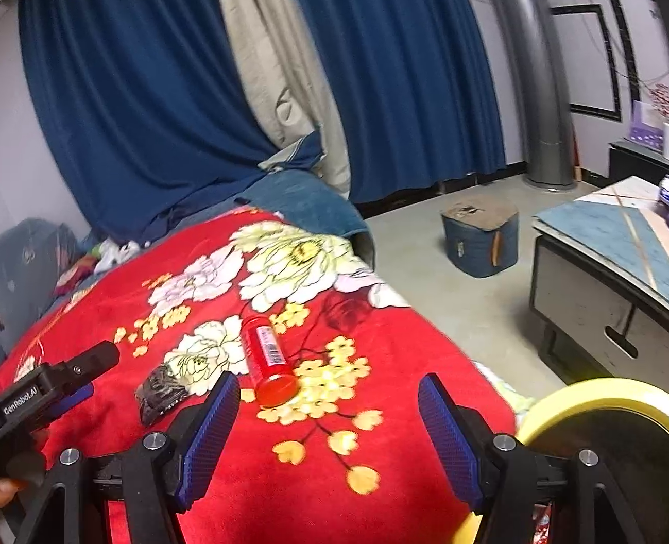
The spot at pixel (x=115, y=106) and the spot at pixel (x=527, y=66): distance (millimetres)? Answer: 2402
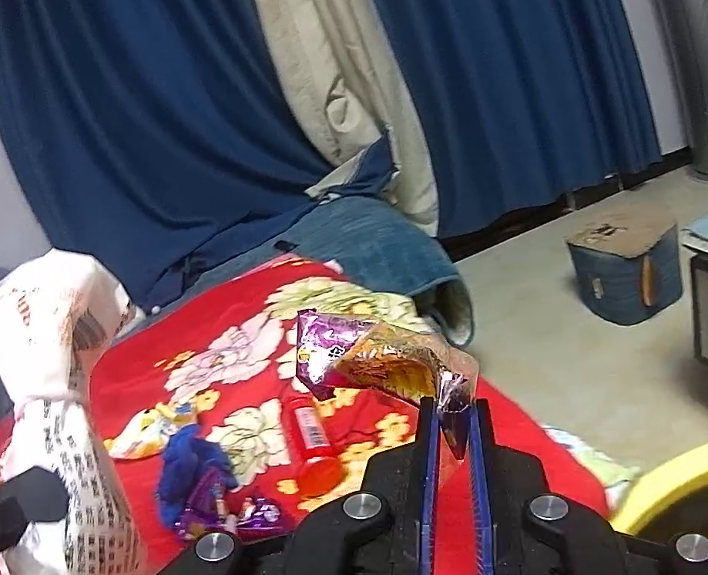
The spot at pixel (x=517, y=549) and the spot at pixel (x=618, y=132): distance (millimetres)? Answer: 2213
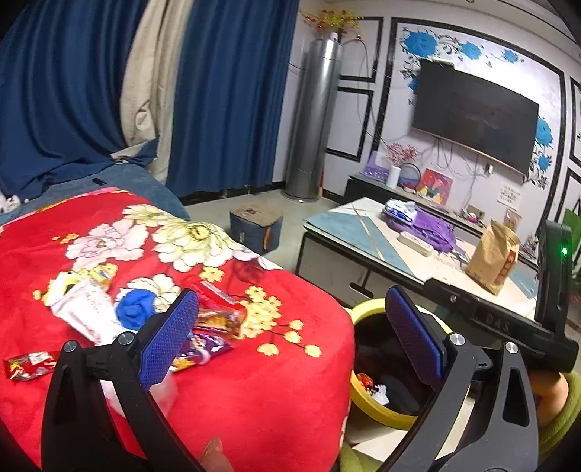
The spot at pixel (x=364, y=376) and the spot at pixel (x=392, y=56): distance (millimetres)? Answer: 2612
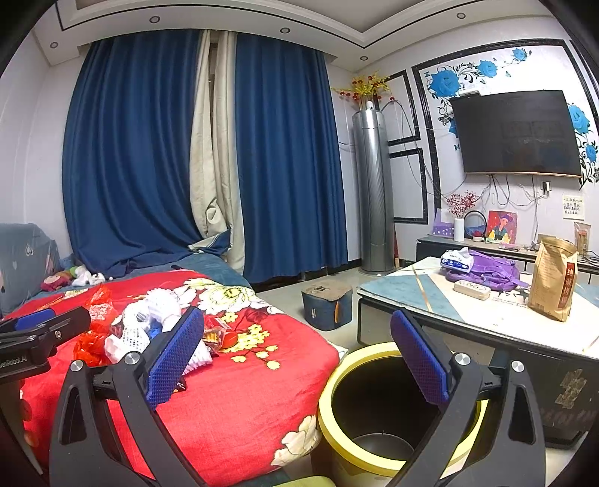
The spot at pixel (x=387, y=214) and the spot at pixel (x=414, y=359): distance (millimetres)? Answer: 2401
